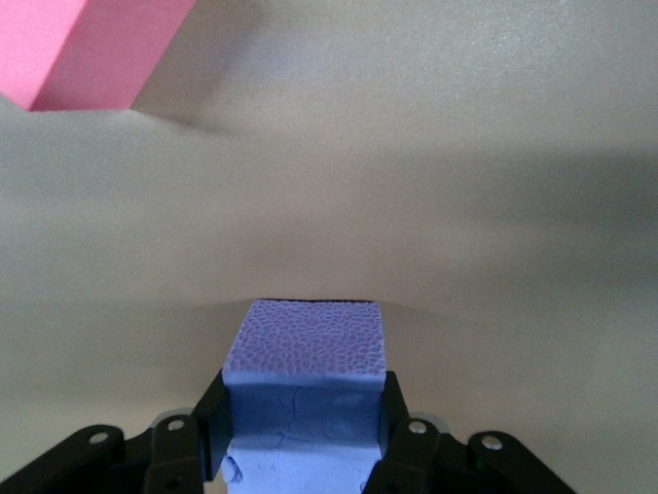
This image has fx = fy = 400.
Could you tell me how far to the left or right the pink block is from the fingers, in cm?
left 6.0
State the up/down offset of the pink block from the gripper's pointing line in the gripper's own frame. Use cm.
up 12.0
